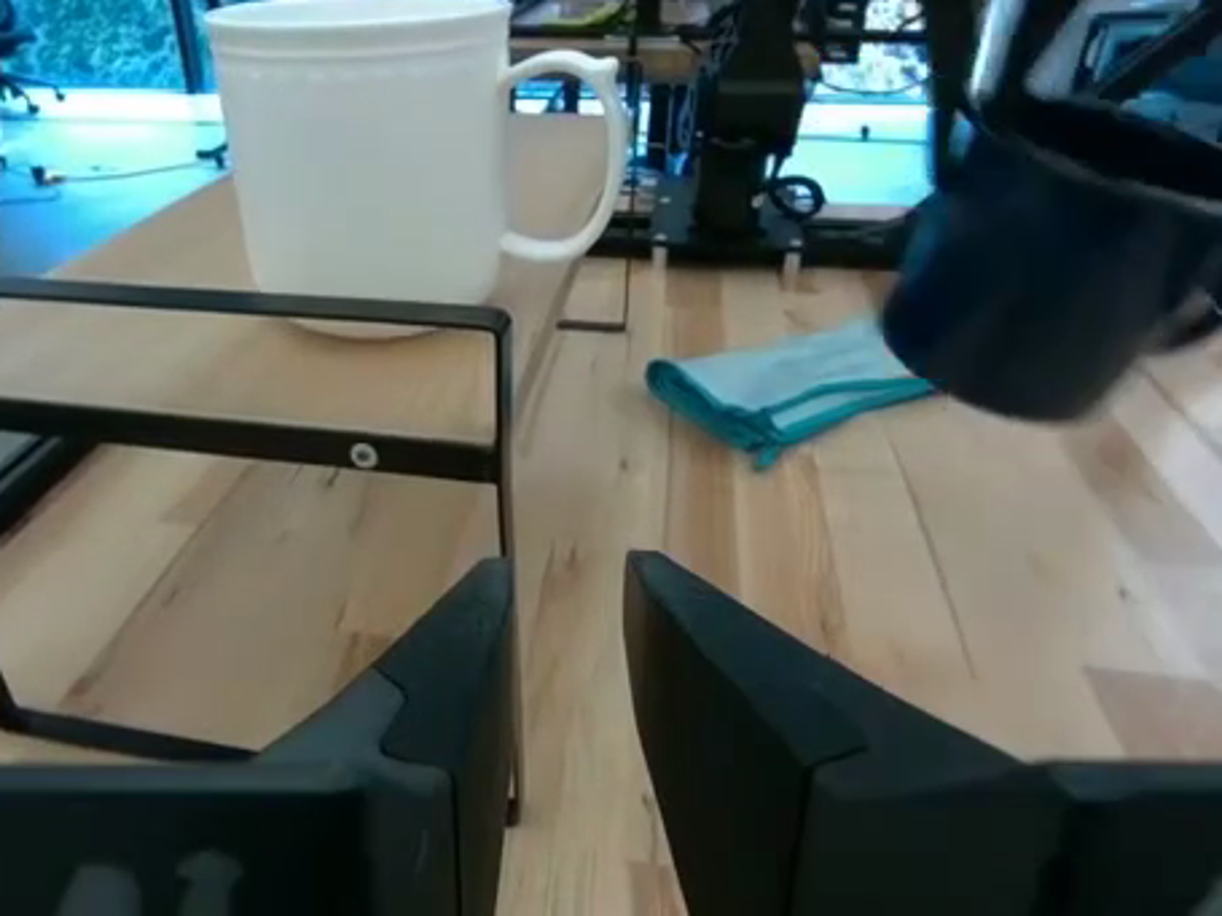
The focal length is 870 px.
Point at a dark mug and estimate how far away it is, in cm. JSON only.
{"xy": [1094, 221], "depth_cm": 25.3}
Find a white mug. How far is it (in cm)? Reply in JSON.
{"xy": [363, 79], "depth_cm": 22.2}
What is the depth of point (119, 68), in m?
4.710
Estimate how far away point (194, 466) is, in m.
0.490
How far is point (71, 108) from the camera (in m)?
4.895
